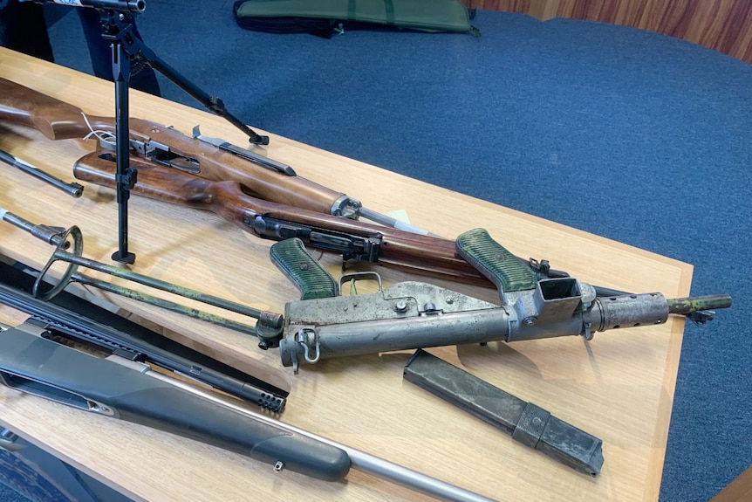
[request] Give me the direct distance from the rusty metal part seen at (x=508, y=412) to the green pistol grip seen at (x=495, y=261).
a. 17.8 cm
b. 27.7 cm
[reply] a.
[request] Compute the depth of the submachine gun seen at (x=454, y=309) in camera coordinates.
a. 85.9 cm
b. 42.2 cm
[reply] a.
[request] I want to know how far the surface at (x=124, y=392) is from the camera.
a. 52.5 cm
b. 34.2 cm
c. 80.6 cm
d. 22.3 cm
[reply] c.
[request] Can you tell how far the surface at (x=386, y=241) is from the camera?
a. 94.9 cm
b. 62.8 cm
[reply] a.
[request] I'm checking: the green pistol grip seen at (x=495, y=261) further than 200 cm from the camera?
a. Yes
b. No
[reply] b.
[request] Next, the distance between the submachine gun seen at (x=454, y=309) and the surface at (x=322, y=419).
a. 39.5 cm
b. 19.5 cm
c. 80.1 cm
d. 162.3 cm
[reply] b.
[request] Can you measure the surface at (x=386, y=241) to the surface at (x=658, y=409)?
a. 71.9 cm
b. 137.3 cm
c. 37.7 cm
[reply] c.
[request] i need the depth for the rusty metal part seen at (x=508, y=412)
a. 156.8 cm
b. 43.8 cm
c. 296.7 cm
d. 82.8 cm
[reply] d.
